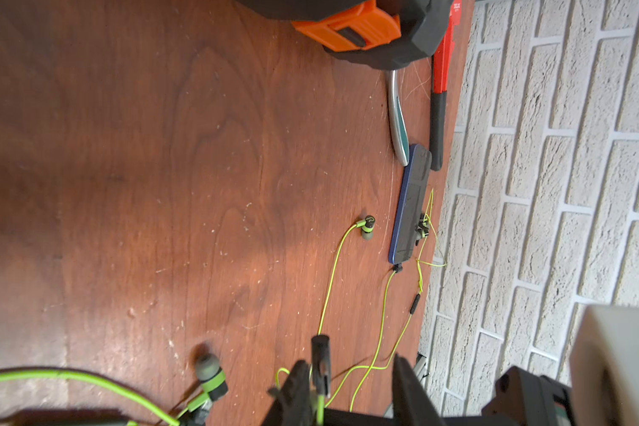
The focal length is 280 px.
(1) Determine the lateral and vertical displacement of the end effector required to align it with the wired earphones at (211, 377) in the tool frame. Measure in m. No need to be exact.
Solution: 0.08m left, 0.06m down
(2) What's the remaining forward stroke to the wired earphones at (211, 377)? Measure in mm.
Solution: 37mm
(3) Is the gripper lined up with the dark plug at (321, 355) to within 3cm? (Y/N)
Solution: Y
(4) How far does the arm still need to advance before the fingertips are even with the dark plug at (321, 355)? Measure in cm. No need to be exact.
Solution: 1cm
